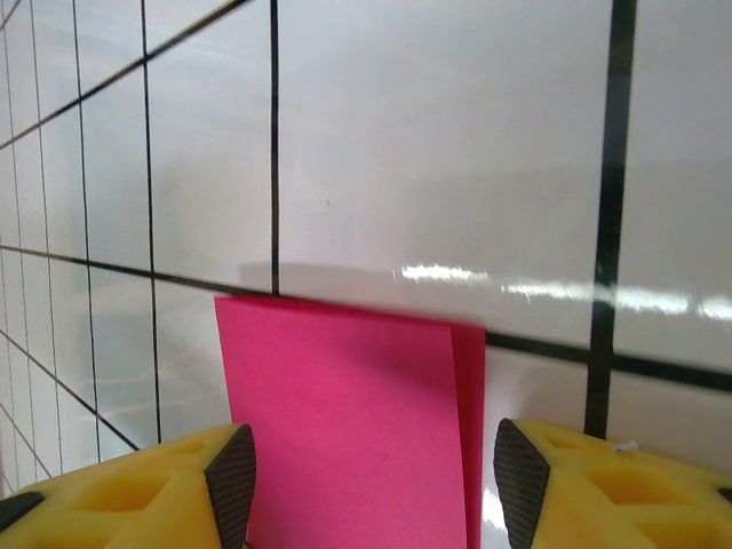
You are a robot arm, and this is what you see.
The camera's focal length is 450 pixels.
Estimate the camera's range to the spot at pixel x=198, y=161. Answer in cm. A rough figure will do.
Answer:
18
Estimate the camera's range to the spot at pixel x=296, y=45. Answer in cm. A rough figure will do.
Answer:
13
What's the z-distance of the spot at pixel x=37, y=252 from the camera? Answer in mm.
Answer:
375
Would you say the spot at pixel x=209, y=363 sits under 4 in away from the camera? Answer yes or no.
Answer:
No.
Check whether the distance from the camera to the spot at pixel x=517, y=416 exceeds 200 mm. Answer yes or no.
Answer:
No.
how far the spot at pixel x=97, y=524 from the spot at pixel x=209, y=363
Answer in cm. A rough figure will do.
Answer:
13
